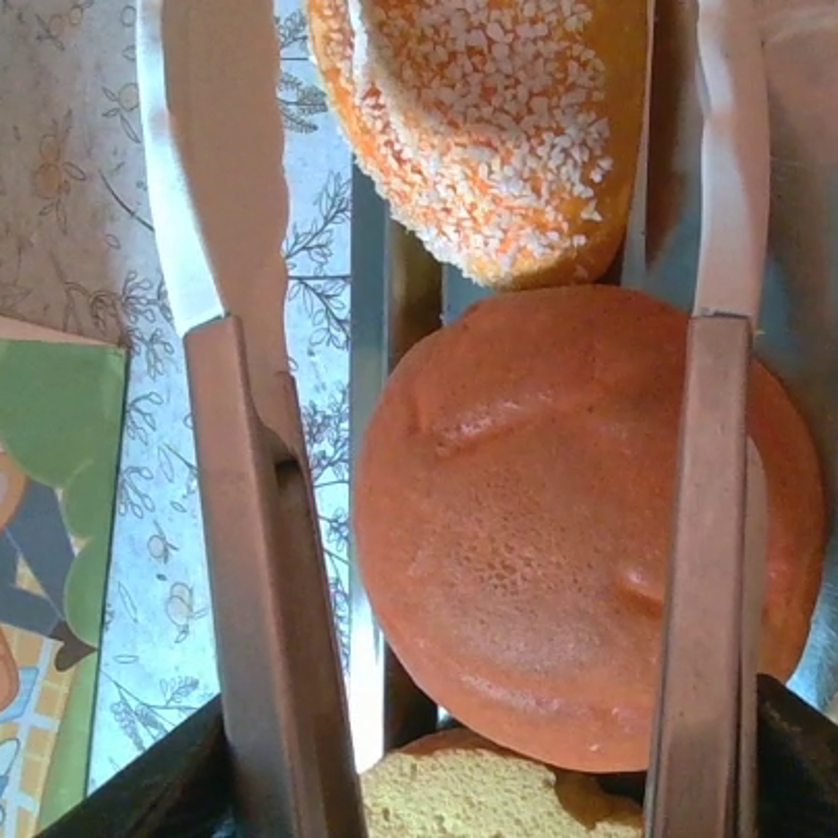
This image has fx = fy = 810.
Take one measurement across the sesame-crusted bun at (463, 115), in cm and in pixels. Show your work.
Physical span ≈ 5.8 cm
Opposite edges: (337, 115), (641, 115)
Apparent span = 641 - 337 = 304 px
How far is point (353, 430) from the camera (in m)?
0.20
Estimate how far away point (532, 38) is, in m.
0.13
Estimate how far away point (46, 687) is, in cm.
24.4
